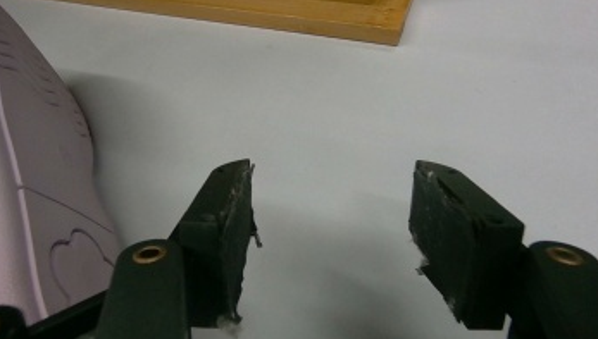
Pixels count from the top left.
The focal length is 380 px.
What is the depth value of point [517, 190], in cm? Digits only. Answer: 13.8
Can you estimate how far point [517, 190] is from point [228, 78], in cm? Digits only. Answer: 14.1
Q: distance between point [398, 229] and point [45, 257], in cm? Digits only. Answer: 10.7
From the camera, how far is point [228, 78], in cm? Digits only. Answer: 19.4
